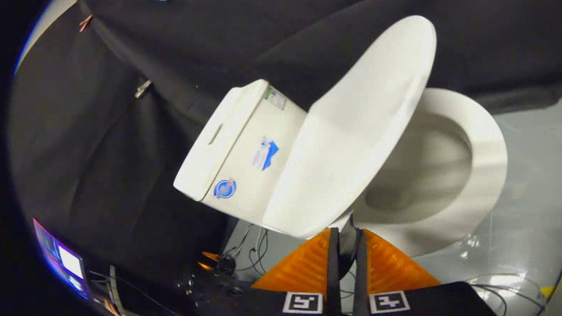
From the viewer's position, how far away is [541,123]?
33.0 cm

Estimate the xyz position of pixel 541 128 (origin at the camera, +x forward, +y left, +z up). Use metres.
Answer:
(0.329, -0.713, 0.078)

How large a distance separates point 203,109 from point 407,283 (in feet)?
4.396

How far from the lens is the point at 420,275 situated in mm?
80

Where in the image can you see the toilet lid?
(355, 124)

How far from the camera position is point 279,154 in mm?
569

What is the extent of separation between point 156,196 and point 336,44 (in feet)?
3.762

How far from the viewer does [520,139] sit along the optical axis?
38.2 cm

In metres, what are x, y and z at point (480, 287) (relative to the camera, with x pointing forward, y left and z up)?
(0.315, -0.437, -0.394)

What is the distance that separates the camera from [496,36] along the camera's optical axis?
317 mm

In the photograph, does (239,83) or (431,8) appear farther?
(239,83)

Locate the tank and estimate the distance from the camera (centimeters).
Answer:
(242, 149), 52.4 centimeters

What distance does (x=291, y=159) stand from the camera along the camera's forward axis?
1.795 ft

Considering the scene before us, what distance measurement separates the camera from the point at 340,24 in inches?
21.10

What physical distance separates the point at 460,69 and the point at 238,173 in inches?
27.71

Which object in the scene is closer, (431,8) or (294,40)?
(431,8)

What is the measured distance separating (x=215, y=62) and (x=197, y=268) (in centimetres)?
126.2

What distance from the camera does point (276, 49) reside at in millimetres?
722
